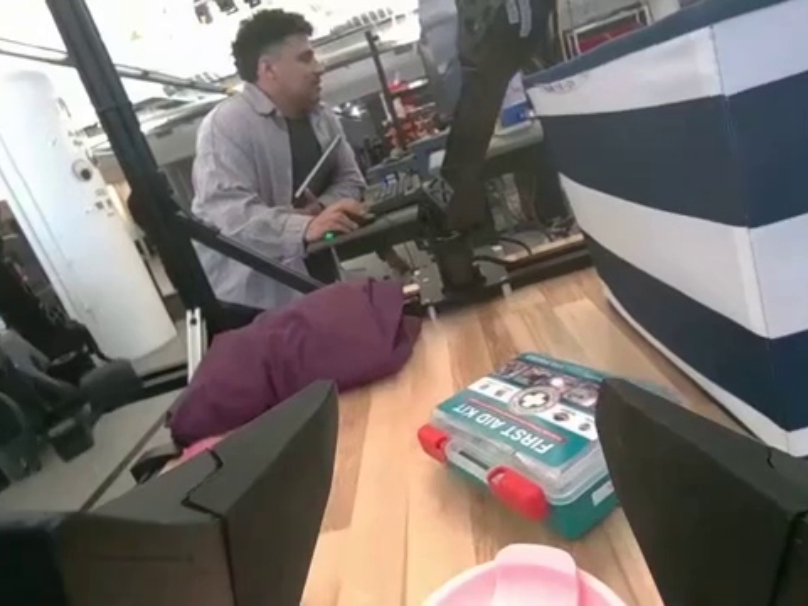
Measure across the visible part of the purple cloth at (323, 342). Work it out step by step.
Physical size ~ 27.3 cm
Edge pixels: (185, 391), (403, 315)
Size in the image = sqrt((403 - 185)**2 + (391 - 315)**2) = 231 px
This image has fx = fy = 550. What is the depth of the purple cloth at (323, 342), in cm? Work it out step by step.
Distance = focal length * physical size / size in the image = 550 * 27.3 / 231 = 65.0 cm
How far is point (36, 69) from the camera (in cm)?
350.3
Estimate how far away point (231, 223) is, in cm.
121.0
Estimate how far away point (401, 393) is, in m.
0.576
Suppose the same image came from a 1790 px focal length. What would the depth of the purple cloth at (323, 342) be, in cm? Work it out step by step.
Distance = focal length * physical size / size in the image = 1790 * 27.3 / 231 = 211.5 cm
